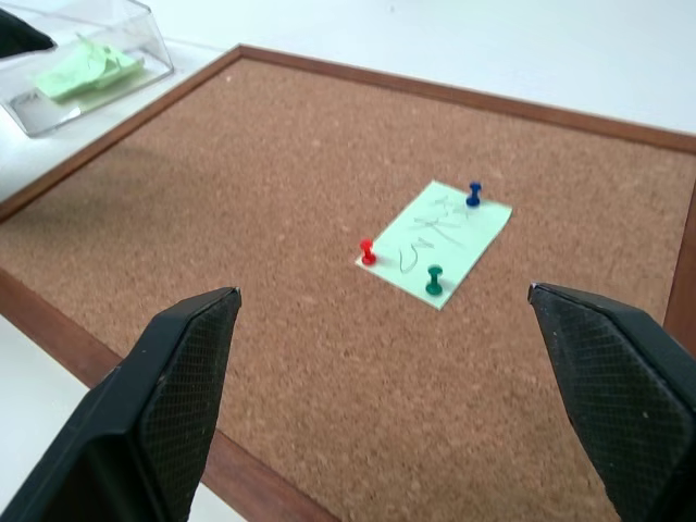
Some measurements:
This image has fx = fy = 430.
Operator: What depth does the camera see point [38, 172] at (metres)? No need to be exact.
Robot: 0.31 m
Operator: Estimate depth: point [84, 343]. Measure in metres. No need to be exact.
Robot: 0.21 m
Operator: Next: point [672, 224] or point [525, 439], which is closer to the camera?
Robot: Point [525, 439]
